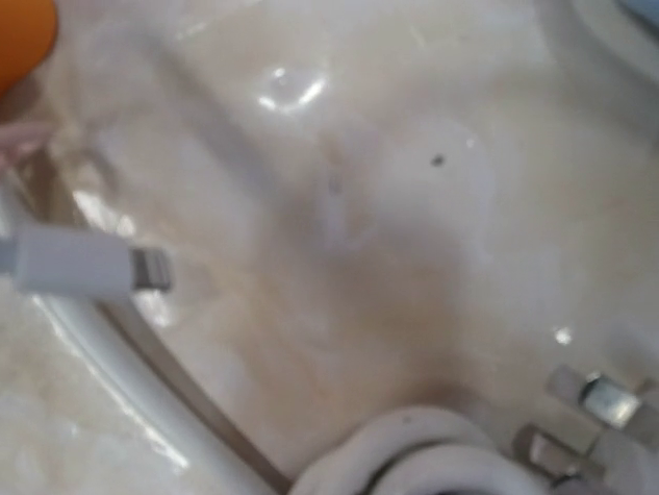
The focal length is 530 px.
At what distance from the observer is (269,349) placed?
0.092 metres

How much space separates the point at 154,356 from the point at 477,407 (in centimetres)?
6.0

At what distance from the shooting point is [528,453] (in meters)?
0.093

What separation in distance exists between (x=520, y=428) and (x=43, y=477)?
3.80 inches

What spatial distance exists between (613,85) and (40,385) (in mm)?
121

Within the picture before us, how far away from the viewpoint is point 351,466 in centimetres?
8.1

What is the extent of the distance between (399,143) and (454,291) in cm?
2.7

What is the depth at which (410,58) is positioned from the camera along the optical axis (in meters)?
0.086

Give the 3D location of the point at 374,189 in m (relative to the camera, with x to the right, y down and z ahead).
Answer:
(0.008, -0.010, 0.089)

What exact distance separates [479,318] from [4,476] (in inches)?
4.06

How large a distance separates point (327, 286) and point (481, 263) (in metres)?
0.027

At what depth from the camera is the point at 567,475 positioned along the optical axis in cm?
9.0

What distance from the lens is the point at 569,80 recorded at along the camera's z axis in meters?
0.085

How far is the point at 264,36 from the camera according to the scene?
0.086 m

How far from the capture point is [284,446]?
3.72 inches

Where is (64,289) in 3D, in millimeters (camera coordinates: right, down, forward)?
(-40, 6, 75)

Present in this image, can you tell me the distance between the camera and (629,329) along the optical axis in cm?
9.0

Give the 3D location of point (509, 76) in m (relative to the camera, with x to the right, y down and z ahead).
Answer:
(0.031, -0.029, 0.086)
